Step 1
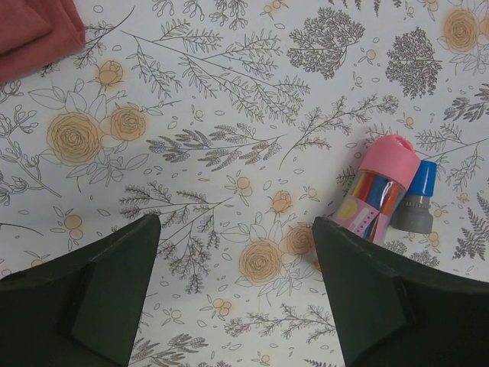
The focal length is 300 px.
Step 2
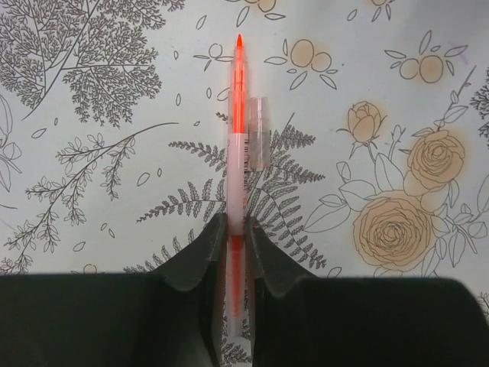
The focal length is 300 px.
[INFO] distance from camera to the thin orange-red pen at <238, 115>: 13.9 centimeters
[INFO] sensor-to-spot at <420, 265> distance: 15.1 centimeters
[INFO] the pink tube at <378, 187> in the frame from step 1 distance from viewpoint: 24.1 centimeters
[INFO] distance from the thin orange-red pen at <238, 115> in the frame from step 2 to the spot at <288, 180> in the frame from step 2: 4.1 centimeters
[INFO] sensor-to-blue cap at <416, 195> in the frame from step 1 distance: 26.1 centimeters
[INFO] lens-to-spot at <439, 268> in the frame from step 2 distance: 15.1 centimeters
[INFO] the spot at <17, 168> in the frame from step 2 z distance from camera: 15.7 centimeters
